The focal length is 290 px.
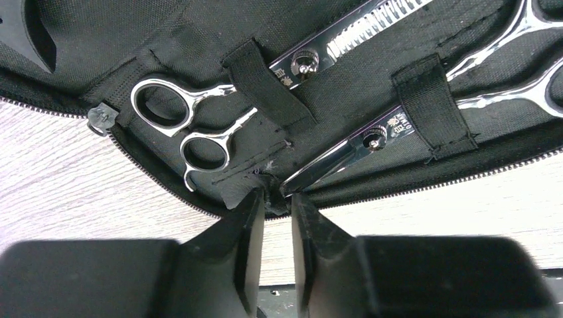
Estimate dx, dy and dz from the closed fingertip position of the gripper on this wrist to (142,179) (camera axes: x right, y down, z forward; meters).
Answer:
(-0.083, -0.006, 0.027)

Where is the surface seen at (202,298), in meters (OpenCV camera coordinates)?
(-0.012, 0.022, 0.044)

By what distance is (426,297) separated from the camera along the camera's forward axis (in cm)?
3.0

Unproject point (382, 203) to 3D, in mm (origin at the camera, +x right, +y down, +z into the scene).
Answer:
(53, 23, 150)

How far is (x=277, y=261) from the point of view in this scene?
21.0 cm

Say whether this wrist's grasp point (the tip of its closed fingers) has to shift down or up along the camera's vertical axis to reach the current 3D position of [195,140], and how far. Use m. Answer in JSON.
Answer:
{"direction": "up", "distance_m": 0.028}

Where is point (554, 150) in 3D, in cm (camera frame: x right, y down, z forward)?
(9.9, -0.3, 10.3)

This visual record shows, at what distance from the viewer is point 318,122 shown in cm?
12.1

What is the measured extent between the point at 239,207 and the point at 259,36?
6.4 centimetres

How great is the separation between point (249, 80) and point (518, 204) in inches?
5.36

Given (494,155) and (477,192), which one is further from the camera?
(477,192)

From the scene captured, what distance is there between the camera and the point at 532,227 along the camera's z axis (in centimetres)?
14.2

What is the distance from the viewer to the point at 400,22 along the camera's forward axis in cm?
9.1

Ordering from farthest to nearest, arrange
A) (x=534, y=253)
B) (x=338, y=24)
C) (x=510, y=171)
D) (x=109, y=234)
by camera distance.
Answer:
1. (x=109, y=234)
2. (x=534, y=253)
3. (x=510, y=171)
4. (x=338, y=24)

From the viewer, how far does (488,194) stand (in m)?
0.133

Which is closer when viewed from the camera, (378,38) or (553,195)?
(378,38)

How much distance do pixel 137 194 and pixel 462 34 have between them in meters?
0.192

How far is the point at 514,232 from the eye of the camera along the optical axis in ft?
0.478

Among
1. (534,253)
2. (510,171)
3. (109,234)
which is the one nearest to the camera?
(510,171)

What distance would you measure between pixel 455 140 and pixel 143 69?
5.09 inches

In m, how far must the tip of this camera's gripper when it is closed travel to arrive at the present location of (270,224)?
0.040

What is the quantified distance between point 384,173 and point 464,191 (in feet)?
0.132

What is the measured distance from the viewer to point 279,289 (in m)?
0.239

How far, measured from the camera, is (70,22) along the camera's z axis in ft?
0.358

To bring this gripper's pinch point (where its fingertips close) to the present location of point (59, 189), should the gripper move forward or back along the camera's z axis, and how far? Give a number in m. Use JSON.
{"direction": "forward", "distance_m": 0.053}

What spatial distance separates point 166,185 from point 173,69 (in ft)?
0.218

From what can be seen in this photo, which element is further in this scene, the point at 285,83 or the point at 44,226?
the point at 44,226
